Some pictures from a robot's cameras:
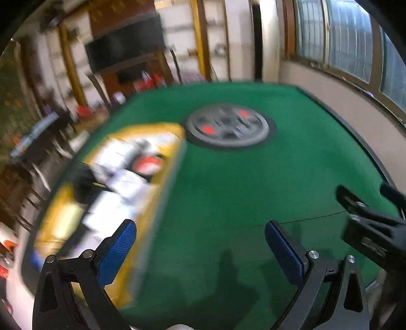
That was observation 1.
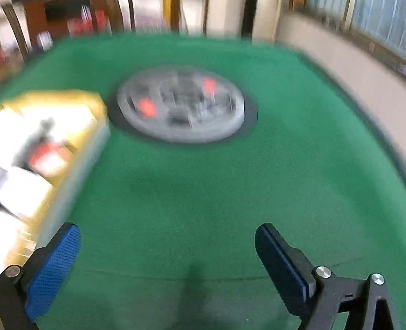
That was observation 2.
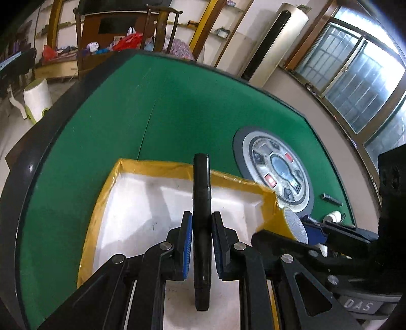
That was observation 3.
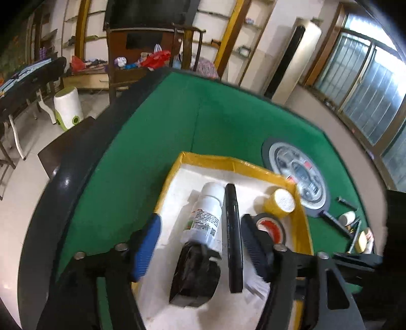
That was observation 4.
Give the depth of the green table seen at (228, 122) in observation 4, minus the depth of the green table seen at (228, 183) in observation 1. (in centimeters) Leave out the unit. 13.3
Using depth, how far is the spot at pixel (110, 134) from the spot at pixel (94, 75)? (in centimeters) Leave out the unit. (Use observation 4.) 207.4
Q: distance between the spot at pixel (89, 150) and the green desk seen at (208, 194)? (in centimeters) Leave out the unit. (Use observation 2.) 13.2
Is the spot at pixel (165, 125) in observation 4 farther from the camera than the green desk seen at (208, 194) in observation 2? yes
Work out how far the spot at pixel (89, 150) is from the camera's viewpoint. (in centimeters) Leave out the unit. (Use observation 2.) 21.1
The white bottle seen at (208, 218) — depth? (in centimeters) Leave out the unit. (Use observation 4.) 15.1
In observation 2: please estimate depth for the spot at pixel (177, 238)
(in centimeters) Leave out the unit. 18.2
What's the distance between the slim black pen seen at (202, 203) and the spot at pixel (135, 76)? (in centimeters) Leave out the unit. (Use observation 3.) 33.8
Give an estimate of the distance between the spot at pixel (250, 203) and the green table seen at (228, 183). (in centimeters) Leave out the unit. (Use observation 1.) 4.6
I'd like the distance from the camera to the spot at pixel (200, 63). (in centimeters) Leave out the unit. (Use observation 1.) 175.4
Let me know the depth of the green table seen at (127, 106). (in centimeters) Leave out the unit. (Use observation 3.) 22.5
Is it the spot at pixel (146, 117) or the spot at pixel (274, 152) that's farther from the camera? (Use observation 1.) spot at pixel (146, 117)
